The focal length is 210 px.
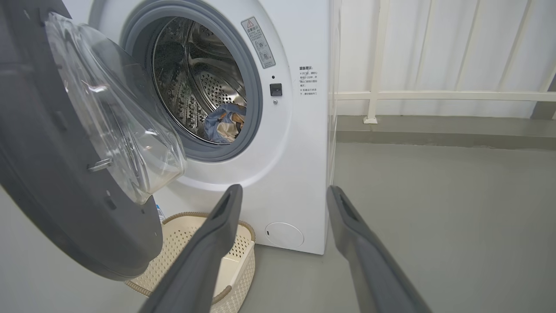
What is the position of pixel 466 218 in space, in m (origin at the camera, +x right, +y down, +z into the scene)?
(0.571, 0.191, 0.625)

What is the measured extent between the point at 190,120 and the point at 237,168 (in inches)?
12.58

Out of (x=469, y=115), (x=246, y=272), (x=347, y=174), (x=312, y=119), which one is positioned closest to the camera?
(x=312, y=119)

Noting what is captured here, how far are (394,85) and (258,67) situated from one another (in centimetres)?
92.1

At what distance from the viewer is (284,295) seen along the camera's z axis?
485mm

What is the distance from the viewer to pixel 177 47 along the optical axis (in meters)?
0.627

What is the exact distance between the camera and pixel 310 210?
18.71 inches

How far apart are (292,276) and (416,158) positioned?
0.790m

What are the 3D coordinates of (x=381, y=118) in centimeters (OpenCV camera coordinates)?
(56.6, -20.8, 116.4)

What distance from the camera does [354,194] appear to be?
771 millimetres

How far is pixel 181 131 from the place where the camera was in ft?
1.849

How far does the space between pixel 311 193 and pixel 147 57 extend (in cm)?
45.9

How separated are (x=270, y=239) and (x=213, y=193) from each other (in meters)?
0.193

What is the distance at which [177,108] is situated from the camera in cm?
66.1

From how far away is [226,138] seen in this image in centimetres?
58.4

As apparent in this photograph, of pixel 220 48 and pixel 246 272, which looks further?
pixel 220 48

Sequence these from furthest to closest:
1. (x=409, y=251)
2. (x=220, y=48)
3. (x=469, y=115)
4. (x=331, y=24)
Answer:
(x=469, y=115) → (x=220, y=48) → (x=409, y=251) → (x=331, y=24)

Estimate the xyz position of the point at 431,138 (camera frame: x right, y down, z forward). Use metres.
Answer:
(0.747, -0.083, 1.027)

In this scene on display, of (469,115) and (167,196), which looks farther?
(469,115)

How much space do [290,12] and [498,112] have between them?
1316 mm

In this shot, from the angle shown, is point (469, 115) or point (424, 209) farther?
point (469, 115)

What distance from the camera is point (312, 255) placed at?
569 millimetres

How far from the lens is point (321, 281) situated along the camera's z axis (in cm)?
50.6
